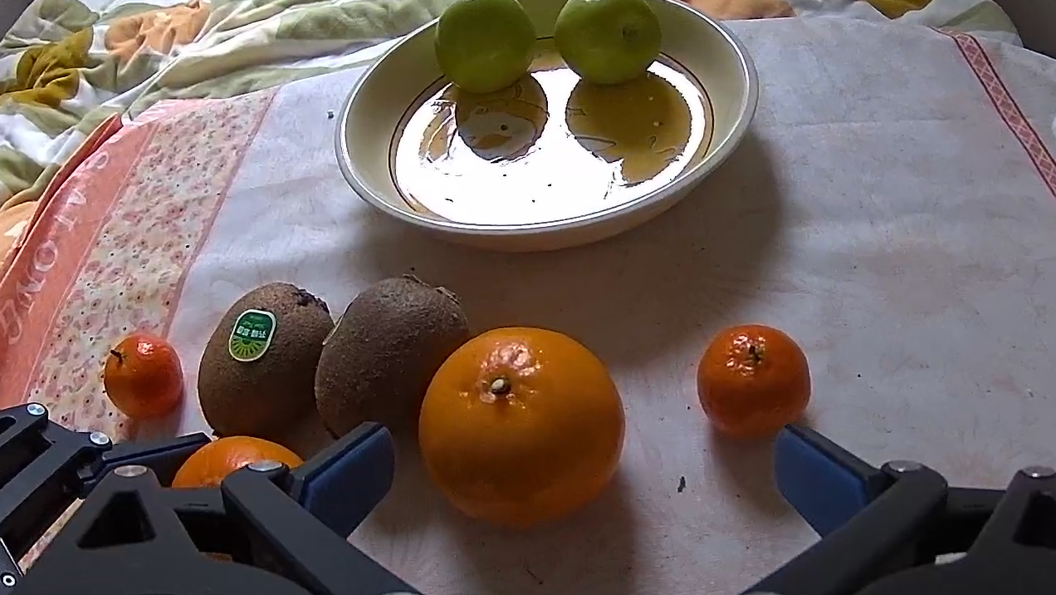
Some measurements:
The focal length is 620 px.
[request] Am I right that the fruit at (521, 422) is wider than 5 centimetres?
[reply] yep
[request] Measure the straight-line distance from the fruit at (521, 422) to the green apple at (609, 36).
[reply] 20 centimetres
[request] The fruit at (521, 422) or the green apple at (609, 36): which one is nearer the camera?
[reply] the fruit
[request] What distance separates the plate at (554, 159) from the camera?
[reply] 29 centimetres
